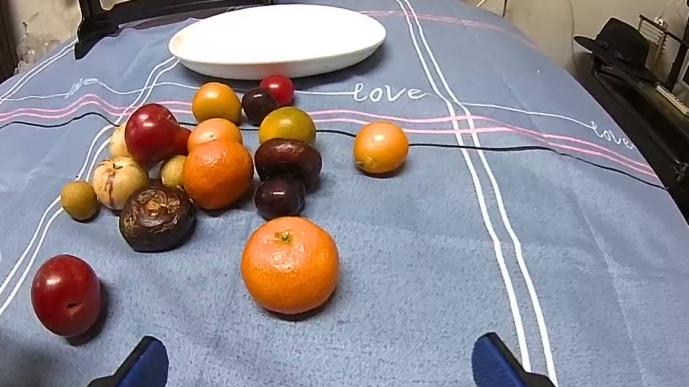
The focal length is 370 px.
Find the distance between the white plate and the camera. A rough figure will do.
0.42 m

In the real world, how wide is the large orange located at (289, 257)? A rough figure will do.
0.04 m

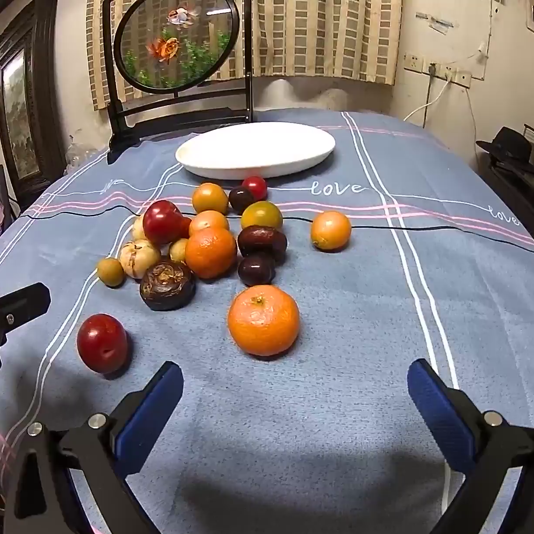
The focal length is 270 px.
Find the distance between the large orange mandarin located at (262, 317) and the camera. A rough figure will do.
0.15 m

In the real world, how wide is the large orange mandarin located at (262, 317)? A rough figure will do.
0.04 m

